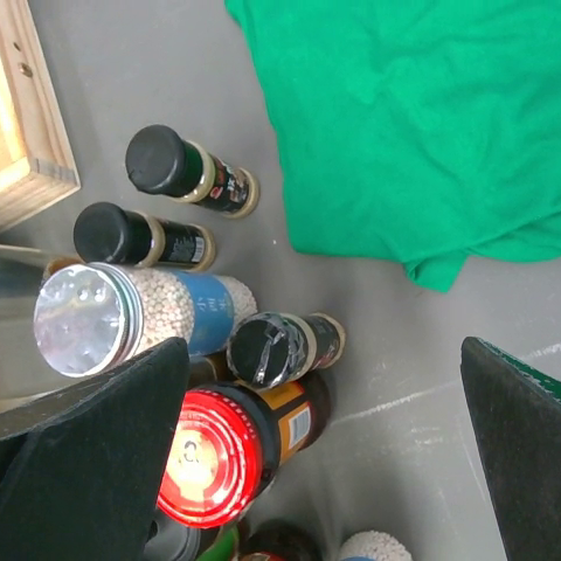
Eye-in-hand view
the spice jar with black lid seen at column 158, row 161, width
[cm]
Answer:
3.6 centimeters.
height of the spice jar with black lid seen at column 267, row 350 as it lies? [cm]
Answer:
10.8 centimeters.
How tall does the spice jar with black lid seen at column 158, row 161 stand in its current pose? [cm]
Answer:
10.6 centimeters.
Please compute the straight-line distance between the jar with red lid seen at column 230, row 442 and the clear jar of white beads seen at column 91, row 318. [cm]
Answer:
9.1 centimeters.
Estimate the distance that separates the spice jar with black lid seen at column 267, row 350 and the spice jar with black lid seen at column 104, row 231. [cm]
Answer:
12.7 centimeters.
